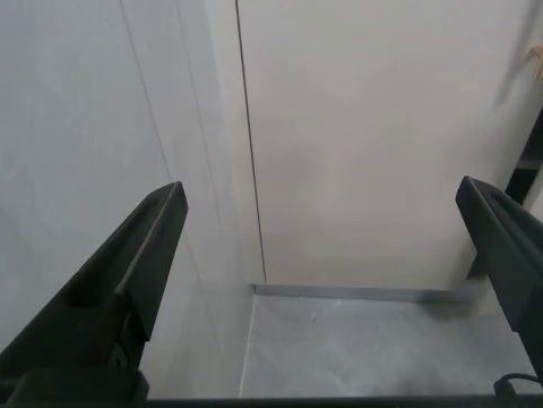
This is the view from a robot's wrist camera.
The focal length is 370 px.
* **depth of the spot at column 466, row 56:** 0.43 m.
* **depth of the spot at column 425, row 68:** 0.44 m.
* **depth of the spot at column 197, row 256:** 0.40 m.
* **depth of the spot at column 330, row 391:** 0.69 m.
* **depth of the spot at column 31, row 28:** 0.16 m.
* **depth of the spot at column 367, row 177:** 0.56 m.
